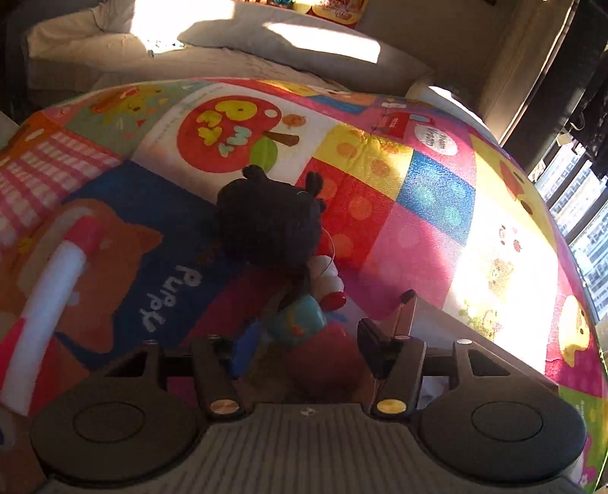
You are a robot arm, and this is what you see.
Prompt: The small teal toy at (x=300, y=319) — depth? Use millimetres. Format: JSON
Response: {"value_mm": 178}

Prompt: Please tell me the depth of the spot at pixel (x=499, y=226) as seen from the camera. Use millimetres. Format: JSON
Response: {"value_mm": 307}

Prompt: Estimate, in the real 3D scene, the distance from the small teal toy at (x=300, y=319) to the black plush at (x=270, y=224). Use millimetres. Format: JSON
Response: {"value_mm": 72}

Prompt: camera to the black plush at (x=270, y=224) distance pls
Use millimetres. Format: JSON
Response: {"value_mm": 204}

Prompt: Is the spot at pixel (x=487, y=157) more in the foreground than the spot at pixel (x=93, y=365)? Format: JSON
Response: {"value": false}

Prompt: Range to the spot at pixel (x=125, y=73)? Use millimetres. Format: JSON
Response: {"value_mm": 710}

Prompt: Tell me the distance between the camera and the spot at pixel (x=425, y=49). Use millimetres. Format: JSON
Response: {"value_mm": 968}

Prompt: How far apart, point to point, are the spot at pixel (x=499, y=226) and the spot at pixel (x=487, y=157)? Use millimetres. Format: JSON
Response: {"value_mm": 145}

